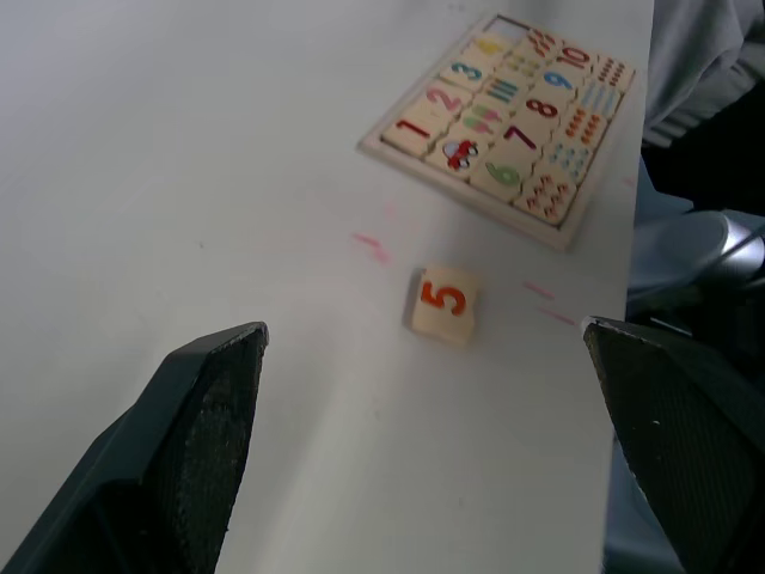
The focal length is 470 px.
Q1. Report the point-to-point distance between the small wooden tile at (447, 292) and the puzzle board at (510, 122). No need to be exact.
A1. ~14 cm

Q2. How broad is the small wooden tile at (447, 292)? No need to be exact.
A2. ~3 cm

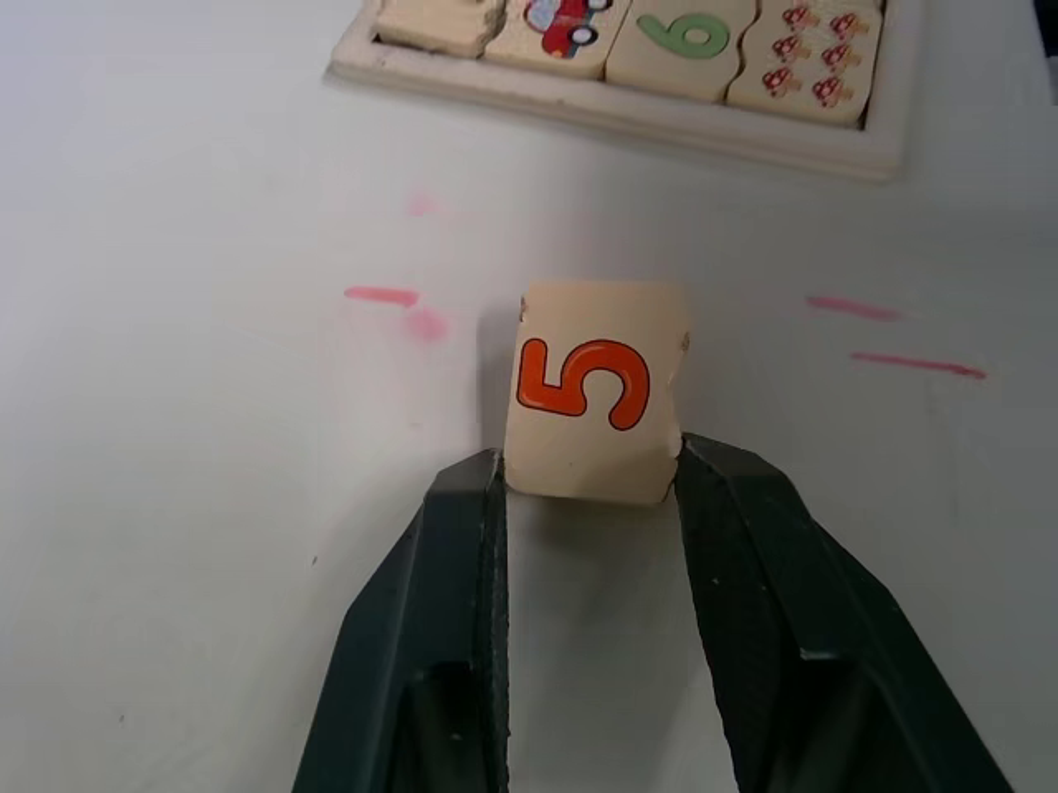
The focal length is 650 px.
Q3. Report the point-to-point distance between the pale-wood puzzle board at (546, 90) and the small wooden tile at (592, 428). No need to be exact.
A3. ~8 cm

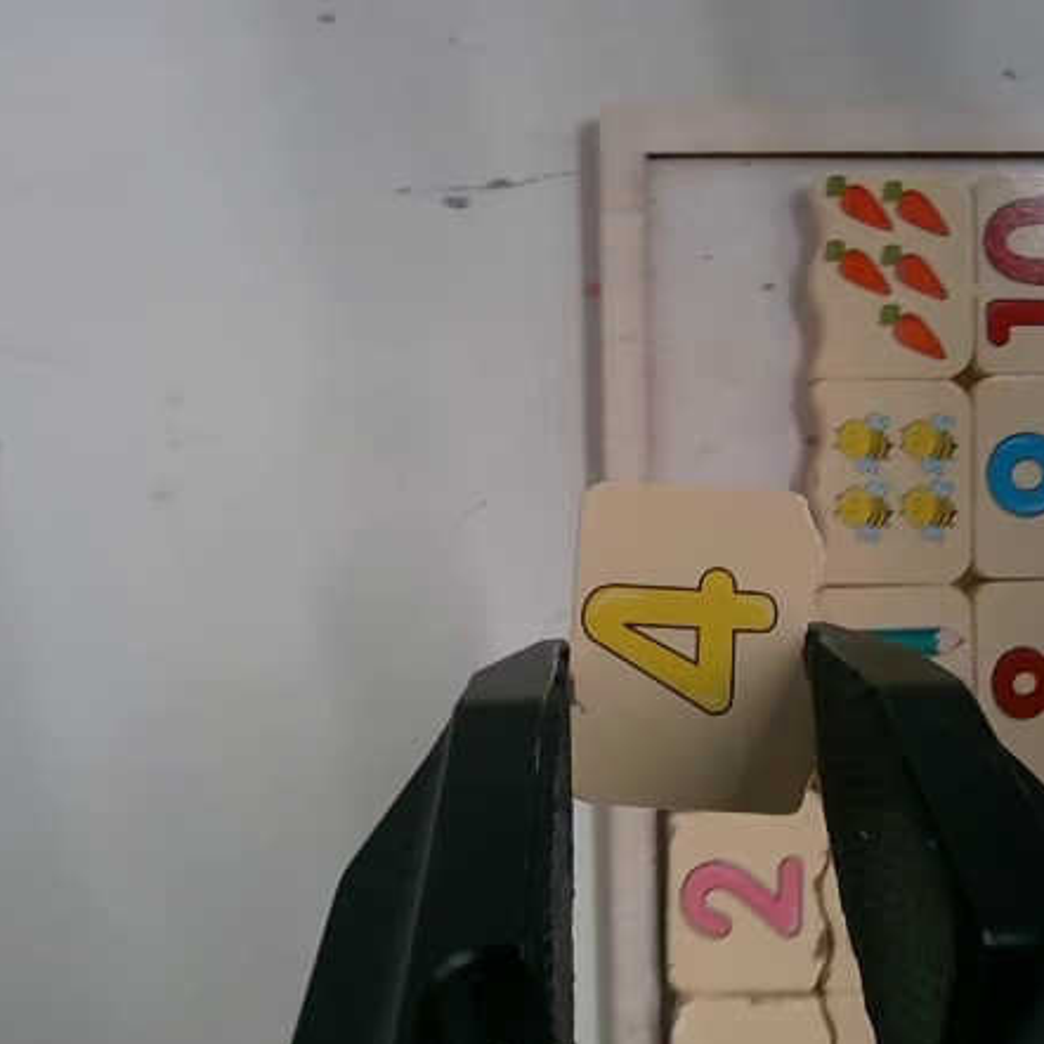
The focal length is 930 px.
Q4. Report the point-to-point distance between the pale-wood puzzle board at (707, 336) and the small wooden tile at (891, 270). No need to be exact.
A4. ~3 cm

